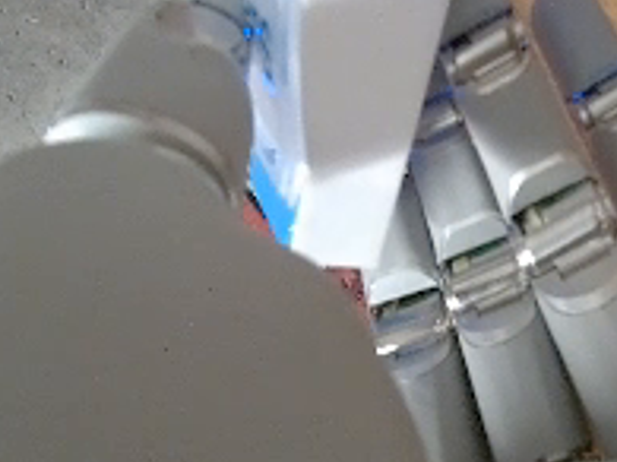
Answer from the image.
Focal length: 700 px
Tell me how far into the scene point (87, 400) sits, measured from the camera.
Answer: roughly 5.2 centimetres
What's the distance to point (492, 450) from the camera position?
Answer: roughly 10.8 centimetres
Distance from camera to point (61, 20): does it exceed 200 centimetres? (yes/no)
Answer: no
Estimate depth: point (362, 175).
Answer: roughly 11.6 centimetres
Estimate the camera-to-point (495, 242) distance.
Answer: roughly 11.3 centimetres
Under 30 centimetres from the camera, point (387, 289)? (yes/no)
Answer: yes
